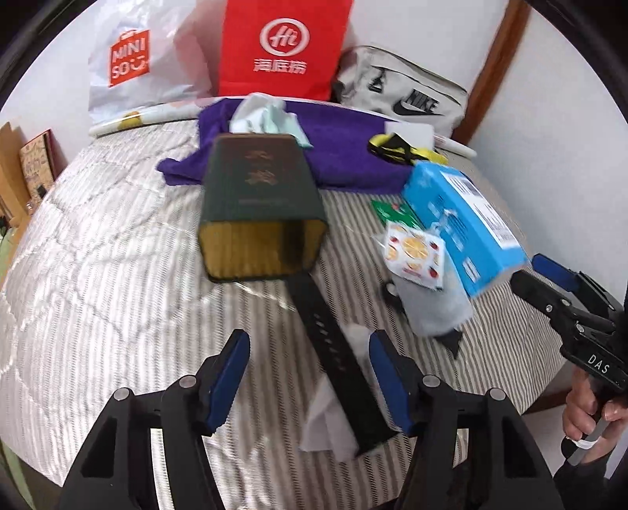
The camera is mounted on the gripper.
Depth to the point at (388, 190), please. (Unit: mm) 274 mm
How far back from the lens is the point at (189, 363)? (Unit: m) 0.133 m
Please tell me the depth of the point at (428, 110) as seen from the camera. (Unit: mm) 404 mm
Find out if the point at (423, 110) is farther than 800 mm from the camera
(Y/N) N
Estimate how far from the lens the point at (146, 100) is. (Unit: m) 0.261 m
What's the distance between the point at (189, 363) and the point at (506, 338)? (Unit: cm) 30.2 cm
